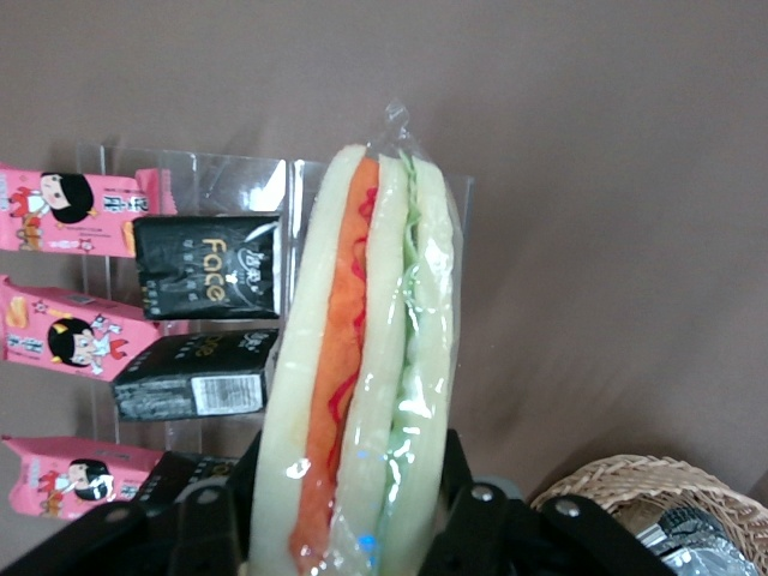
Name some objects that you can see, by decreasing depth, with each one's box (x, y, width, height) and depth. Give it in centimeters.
1. woven wicker basket: [532, 455, 236, 120]; 34.3 cm
2. clear plastic tray: [77, 143, 397, 313]; 33.6 cm
3. pink snack packet: [2, 436, 161, 84]; 31.6 cm
4. pink snack packet: [0, 275, 163, 107]; 29.1 cm
5. pink snack packet: [0, 164, 175, 93]; 27.6 cm

